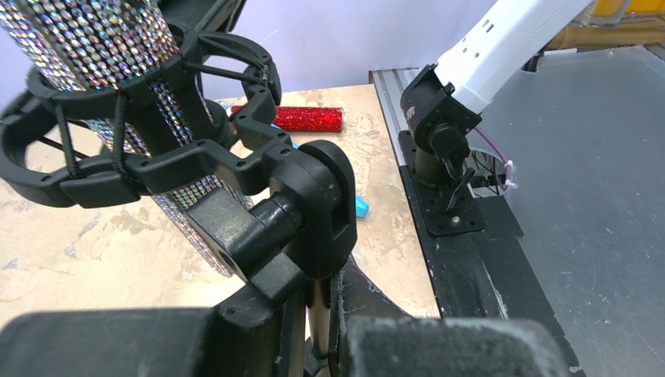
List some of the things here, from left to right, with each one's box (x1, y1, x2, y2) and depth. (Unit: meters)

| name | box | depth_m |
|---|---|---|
| red glitter cylinder | [232, 106, 343, 133] | 0.551 |
| blue plastic object | [272, 124, 369, 218] | 0.431 |

